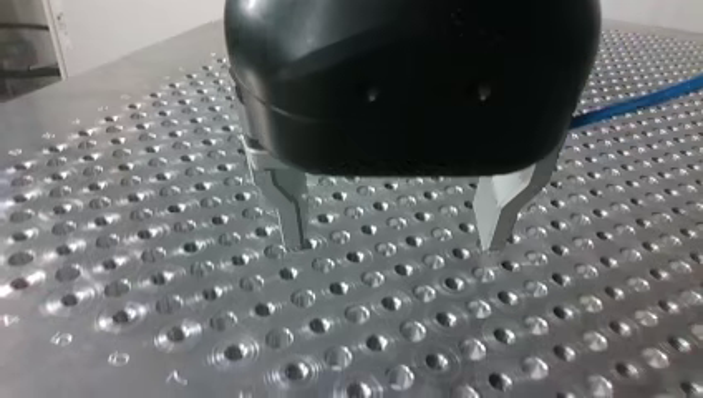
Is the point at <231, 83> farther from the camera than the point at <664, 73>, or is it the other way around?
the point at <664, 73>

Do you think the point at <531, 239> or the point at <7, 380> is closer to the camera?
the point at <7, 380>

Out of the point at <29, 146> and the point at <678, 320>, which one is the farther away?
the point at <29, 146>

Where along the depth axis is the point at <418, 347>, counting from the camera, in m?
0.165 metres

